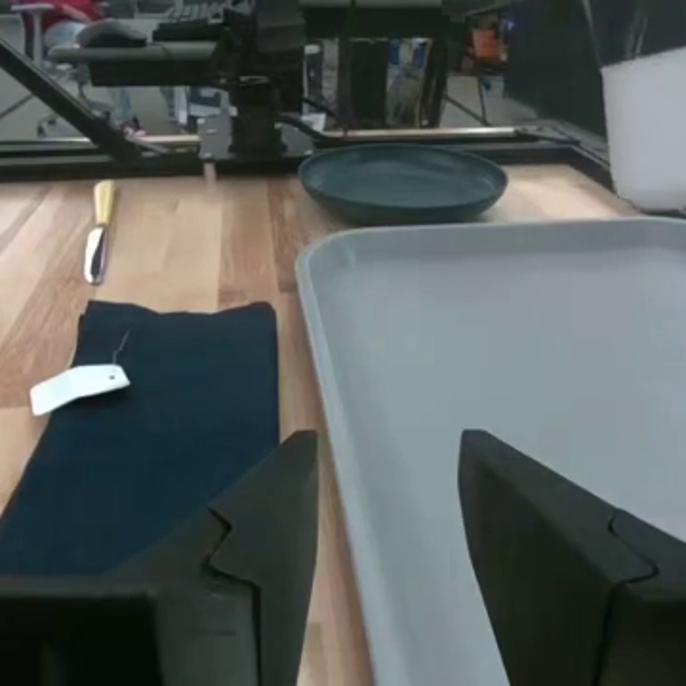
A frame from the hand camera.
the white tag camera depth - 13 inches
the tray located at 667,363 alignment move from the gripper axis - right: 8 inches; down: 3 inches
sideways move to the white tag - left: 6 inches
